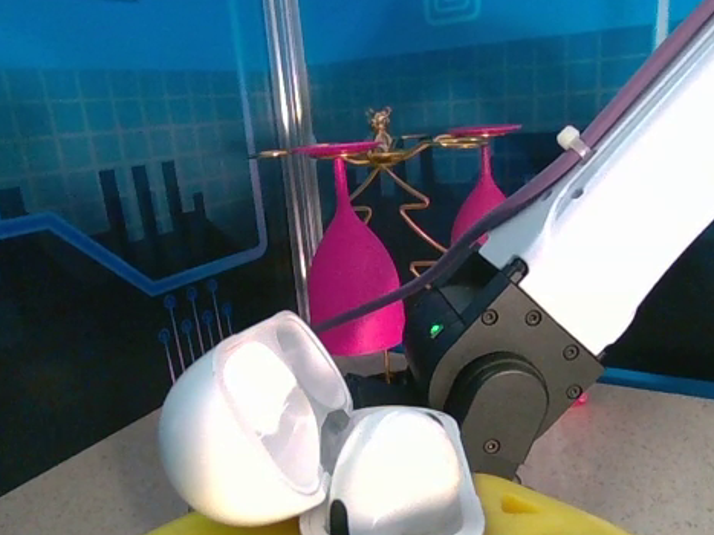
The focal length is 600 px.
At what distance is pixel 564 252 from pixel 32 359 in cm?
57.9

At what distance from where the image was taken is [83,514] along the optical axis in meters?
0.549

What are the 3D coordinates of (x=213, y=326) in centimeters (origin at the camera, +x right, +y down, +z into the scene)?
(-19.7, 8.2, 82.8)

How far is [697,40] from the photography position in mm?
234

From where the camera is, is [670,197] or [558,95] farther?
[558,95]

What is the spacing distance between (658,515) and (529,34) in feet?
1.783

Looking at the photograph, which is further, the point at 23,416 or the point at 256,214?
the point at 256,214

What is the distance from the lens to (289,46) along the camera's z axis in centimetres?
87.9

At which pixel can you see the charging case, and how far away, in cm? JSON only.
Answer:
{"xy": [387, 525], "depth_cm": 6.5}

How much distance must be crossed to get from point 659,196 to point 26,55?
0.610m

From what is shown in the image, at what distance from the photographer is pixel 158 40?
2.403 feet

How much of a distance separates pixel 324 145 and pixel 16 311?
369 mm

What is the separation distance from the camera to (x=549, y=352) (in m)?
0.226

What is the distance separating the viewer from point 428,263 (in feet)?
2.784

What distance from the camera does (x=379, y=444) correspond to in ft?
0.223

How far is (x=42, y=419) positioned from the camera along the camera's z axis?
0.627 metres

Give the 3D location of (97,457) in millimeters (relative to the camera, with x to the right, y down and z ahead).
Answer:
(-281, 207, 646)

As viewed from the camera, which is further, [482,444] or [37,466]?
[37,466]
